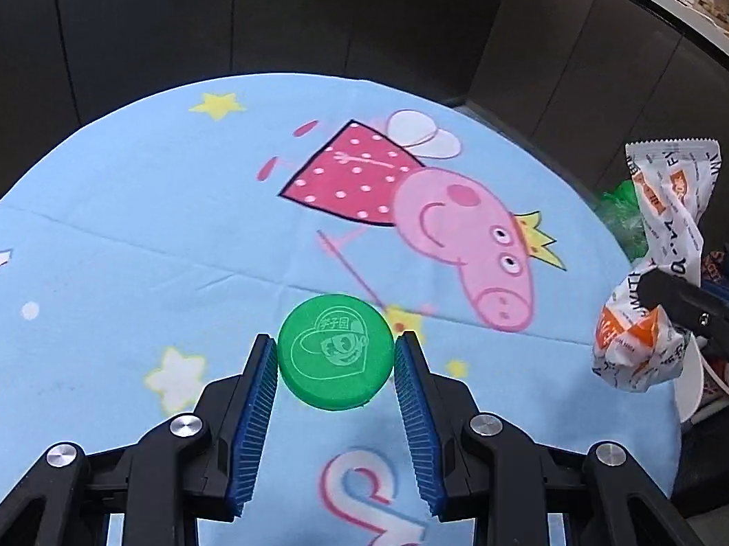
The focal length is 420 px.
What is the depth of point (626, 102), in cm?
105.9
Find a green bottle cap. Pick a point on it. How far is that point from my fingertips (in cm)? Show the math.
Where the fingertips would meet: at (337, 356), depth ≈ 13.1 cm
Green bottle cap: at (334, 344), depth ≈ 12.5 cm
Forward = object depth - fingertip depth = 12.5 - 13.1 = -0.6 cm
Right of the fingertips ≈ -0.1 cm
Down from the fingertips ≈ -0.5 cm
Straight-line distance = sqrt(forward^2 + right^2 + down^2) = sqrt((-0.6)^2 + (-0.1)^2 + (-0.5)^2) = 0.8 cm
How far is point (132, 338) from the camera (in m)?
0.221
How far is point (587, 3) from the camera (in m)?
1.000
